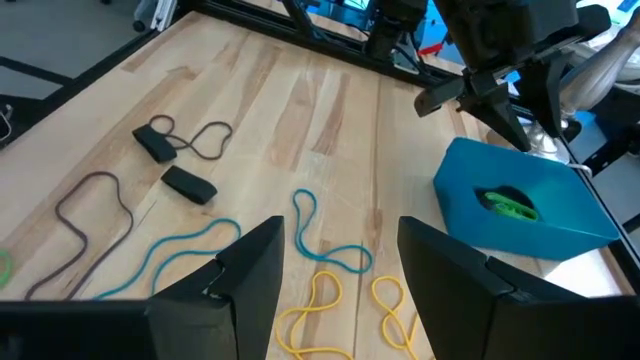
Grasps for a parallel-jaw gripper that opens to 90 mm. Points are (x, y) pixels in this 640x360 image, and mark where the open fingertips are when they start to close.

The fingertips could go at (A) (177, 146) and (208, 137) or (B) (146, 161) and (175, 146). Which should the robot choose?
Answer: B

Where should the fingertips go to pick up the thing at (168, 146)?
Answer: [[137, 155], [172, 140]]

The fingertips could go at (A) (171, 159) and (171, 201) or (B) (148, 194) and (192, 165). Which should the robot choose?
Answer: B

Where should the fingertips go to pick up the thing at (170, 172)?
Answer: [[158, 176], [214, 209]]

